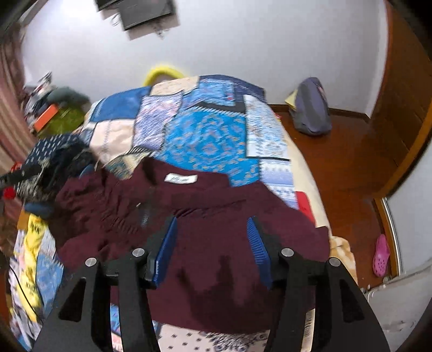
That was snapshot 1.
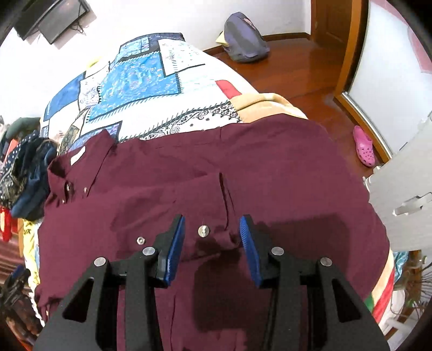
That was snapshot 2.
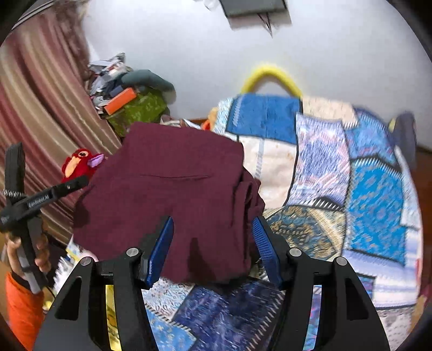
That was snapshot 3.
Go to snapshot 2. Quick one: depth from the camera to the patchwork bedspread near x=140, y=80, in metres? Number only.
0.391

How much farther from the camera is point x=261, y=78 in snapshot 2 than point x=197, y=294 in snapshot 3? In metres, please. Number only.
0.652

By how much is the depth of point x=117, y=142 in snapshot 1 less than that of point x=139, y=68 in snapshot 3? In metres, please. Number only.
0.690

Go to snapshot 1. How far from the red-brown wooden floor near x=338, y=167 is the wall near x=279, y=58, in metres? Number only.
0.908

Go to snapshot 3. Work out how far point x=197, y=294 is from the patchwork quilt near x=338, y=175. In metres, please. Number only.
0.414

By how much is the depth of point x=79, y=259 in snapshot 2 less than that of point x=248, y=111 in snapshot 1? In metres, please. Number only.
0.327

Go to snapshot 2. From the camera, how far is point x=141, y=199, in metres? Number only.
0.201

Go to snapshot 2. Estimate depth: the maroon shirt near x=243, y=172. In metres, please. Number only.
0.193

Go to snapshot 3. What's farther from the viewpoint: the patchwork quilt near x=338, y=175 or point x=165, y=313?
patchwork quilt near x=338, y=175

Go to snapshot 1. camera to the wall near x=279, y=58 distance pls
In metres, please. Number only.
0.946

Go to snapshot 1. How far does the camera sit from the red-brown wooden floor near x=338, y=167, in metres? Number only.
0.875

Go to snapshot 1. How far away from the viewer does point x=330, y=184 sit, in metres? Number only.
0.826

